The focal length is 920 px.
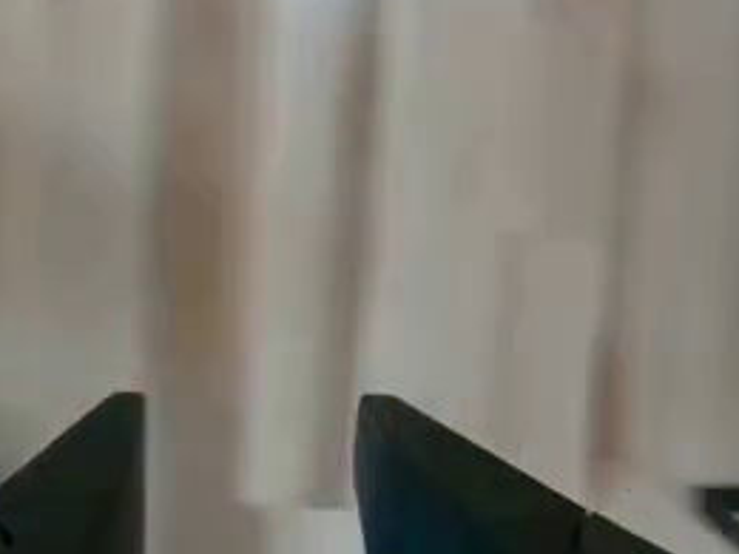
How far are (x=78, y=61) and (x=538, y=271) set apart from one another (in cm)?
19.7

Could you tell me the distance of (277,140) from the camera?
14.15 inches

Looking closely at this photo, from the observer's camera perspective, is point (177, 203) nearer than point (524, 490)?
No

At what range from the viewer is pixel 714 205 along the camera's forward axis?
0.385 metres

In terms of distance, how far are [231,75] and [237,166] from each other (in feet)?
0.116

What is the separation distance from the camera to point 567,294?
379 millimetres

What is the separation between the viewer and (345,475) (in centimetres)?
37.3

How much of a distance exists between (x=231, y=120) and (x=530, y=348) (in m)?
0.147

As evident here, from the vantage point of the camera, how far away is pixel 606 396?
15.15 inches

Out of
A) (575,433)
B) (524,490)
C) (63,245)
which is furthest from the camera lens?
(575,433)

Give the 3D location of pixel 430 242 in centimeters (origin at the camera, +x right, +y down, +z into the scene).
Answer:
(2.2, -1.3, 37.1)

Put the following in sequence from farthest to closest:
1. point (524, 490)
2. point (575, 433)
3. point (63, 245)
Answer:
point (575, 433) > point (63, 245) > point (524, 490)

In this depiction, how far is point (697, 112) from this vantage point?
0.381 meters

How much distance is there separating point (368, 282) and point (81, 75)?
13.9cm

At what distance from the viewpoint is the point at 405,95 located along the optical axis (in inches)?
14.37

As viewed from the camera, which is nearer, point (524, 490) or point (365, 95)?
point (524, 490)

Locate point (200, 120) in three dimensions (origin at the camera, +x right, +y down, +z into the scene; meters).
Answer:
(-0.066, -0.061, 0.355)

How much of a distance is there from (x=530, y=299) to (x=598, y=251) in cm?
3.2

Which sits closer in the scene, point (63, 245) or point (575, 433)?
point (63, 245)

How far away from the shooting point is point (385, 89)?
364 mm

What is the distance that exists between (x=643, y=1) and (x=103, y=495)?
0.347m

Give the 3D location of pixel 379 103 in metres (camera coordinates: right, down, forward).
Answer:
(0.002, -0.067, 0.364)

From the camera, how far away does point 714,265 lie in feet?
1.268
